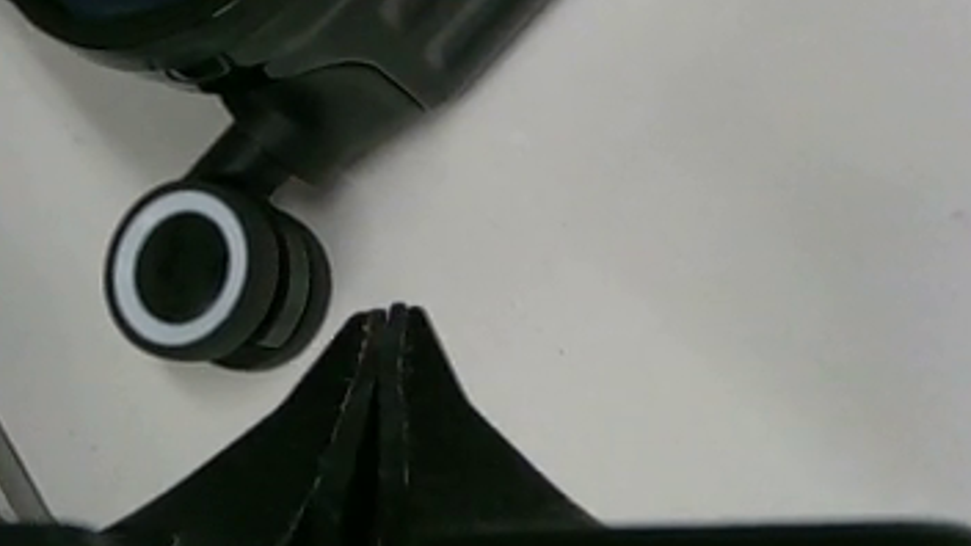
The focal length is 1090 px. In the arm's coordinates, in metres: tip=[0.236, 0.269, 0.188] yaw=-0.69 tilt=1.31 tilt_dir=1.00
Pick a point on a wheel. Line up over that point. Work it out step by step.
Wheel: pixel (216, 279)
Where the gripper would land: (676, 491)
Offset right in the picture ≈ -0.116 m
Offset up in the picture ≈ 0.061 m
Picture right, in the arm's axes = (cos(yaw), sin(yaw)) = (cos(-0.69), sin(-0.69)) = (0.771, -0.637)
Picture up, in the arm's axes = (-sin(yaw), cos(yaw)) = (0.637, 0.771)
Move = offset right × picture right + offset up × picture up = -0.116 × (0.771, -0.637) + 0.061 × (0.637, 0.771) = (-0.051, 0.121) m
New position = tip + move = (0.236, 0.269) + (-0.051, 0.121) = (0.185, 0.390) m
Distance to move = √((-0.051)² + 0.121²) = 0.131 m
Lined up to begin with (within 0.02 m)? 0.131 ≥ 0.02, so no
